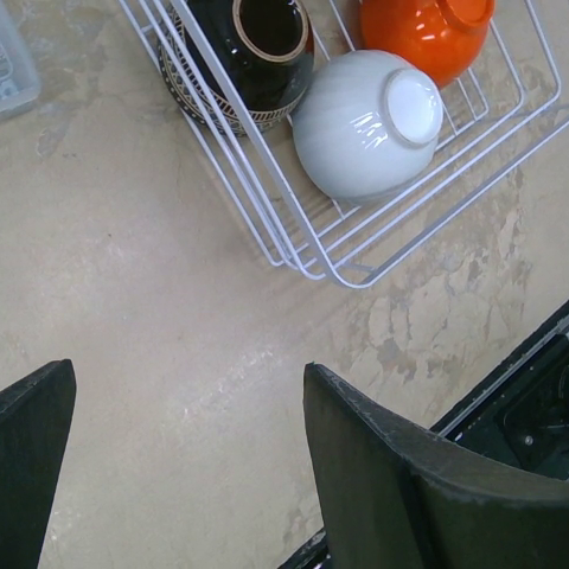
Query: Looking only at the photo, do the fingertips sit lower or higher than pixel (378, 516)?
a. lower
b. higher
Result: b
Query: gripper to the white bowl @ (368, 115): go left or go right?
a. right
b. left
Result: a
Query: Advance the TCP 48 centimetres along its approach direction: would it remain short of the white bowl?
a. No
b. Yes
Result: a
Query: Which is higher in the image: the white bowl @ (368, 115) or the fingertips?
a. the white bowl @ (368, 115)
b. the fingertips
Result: a
